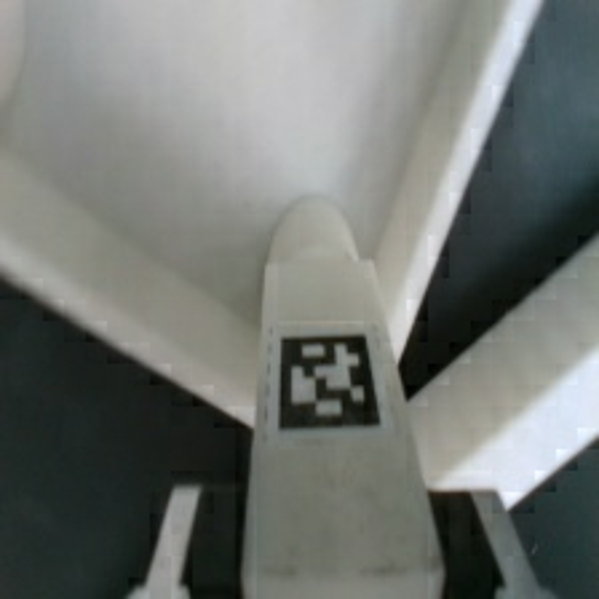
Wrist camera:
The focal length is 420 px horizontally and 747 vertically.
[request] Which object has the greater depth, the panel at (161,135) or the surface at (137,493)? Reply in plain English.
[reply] The surface at (137,493), I'd say.
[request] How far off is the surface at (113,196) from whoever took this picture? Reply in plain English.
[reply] Depth: 0.144 metres.
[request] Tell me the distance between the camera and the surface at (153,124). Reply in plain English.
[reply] The camera is 0.139 metres from the surface at (153,124).
